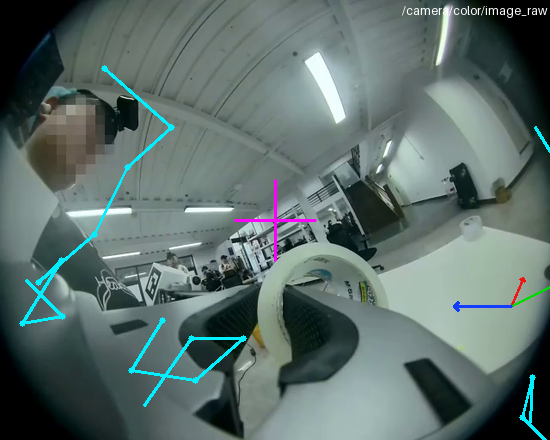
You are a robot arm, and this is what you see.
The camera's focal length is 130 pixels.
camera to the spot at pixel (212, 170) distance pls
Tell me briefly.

Roughly 1.88 metres from the viewpoint.

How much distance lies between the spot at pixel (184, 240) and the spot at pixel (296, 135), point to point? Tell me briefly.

Looks like 4.16 metres.

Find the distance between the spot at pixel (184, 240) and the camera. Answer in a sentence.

I'd say 3.60 metres.

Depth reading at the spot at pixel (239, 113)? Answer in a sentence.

I'd estimate 1.21 metres.

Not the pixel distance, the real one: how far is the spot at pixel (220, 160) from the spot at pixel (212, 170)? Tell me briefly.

Best guess: 0.23 metres.

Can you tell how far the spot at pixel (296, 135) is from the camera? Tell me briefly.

Maybe 1.89 metres.

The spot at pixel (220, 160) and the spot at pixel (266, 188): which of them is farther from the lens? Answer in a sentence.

The spot at pixel (266, 188), it's more distant.

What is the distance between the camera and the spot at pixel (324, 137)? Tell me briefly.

Around 2.18 metres.

